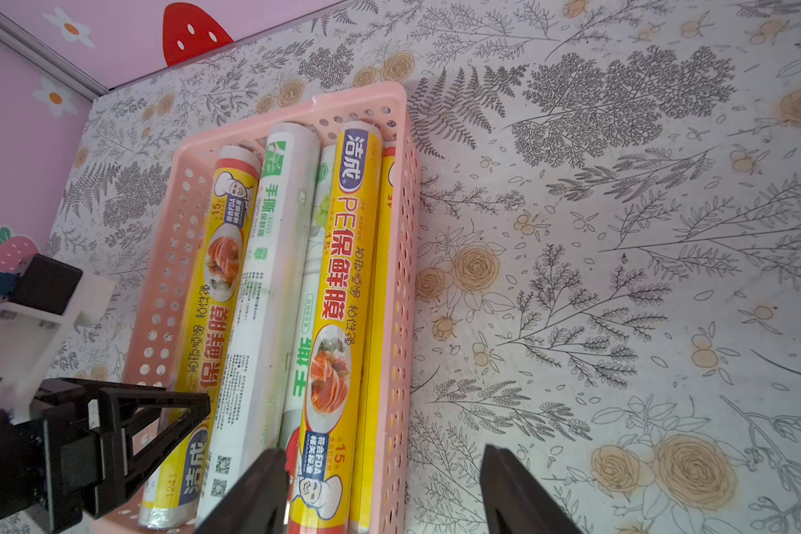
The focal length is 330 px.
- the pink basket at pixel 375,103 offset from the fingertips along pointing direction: 24.0 centimeters
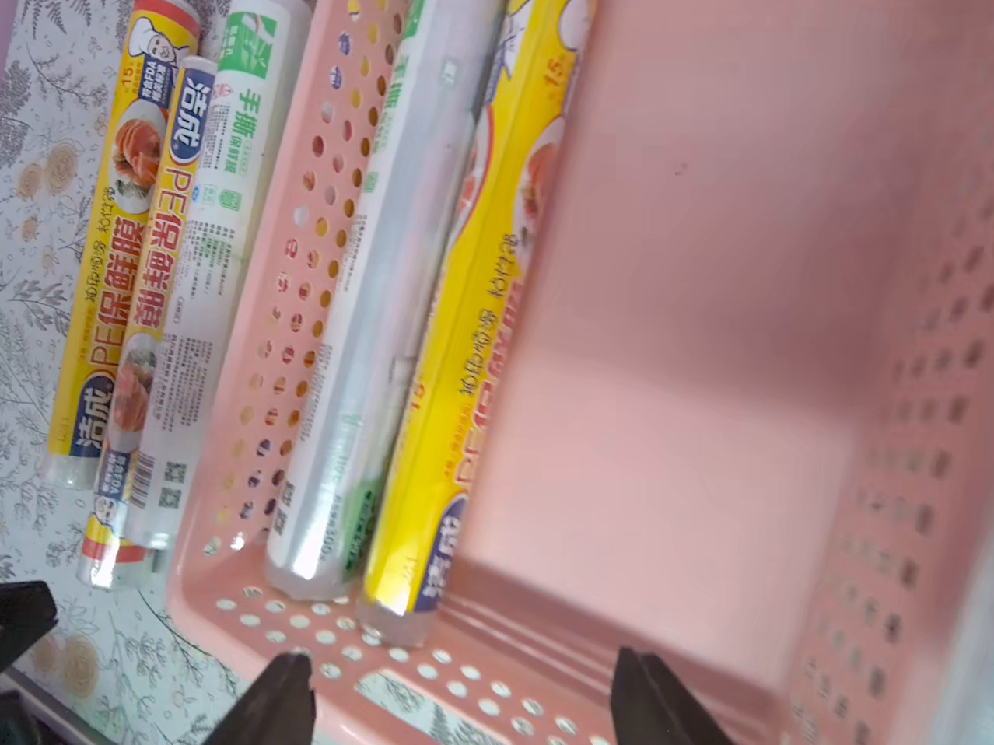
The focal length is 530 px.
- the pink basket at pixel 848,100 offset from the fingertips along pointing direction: 18.4 centimeters
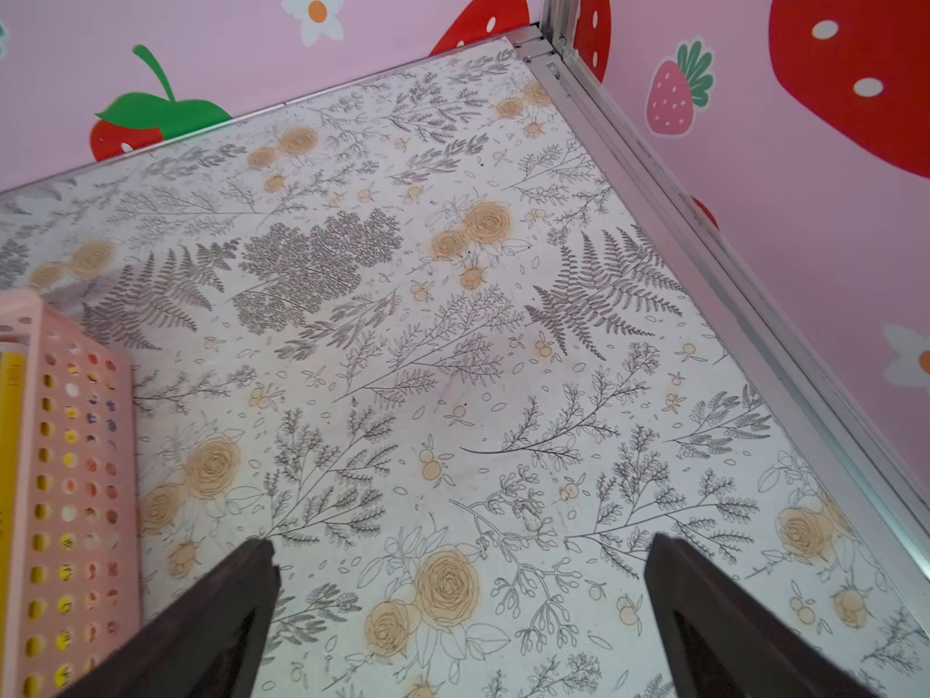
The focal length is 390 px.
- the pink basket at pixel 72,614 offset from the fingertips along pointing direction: 6.5 centimeters
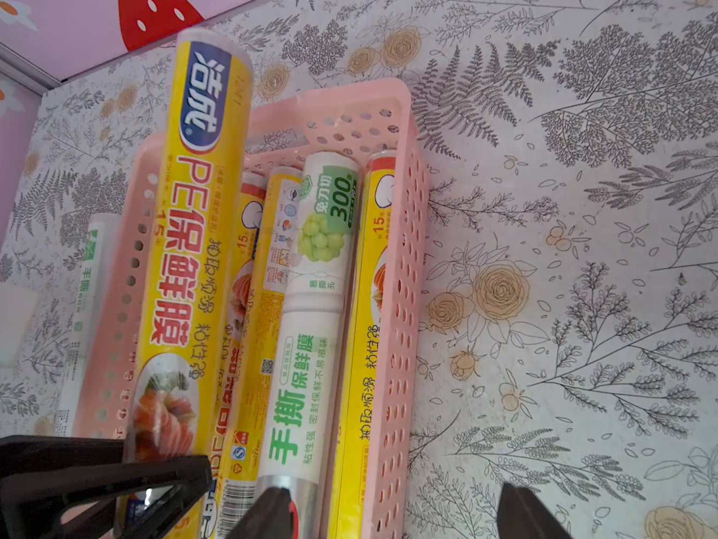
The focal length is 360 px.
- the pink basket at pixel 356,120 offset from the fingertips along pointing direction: 21.7 centimeters
